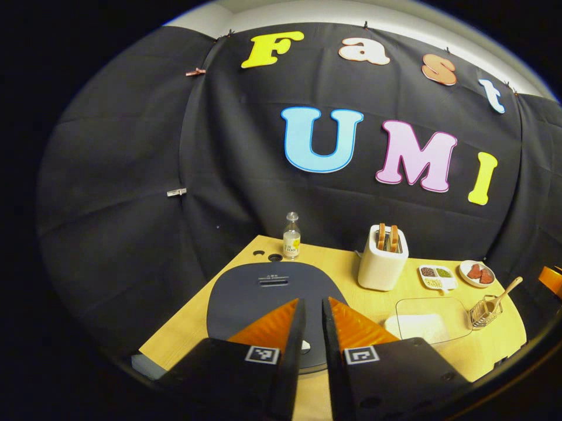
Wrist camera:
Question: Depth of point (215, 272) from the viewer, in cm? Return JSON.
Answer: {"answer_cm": 101.3}

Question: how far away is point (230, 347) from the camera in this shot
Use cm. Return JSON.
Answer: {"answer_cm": 7.1}

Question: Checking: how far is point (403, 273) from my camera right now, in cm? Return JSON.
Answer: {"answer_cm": 55.0}

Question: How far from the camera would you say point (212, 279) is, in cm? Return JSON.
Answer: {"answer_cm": 57.1}

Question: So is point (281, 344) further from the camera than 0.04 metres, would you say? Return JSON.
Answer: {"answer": true}

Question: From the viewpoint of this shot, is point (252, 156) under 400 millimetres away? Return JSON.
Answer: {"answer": false}

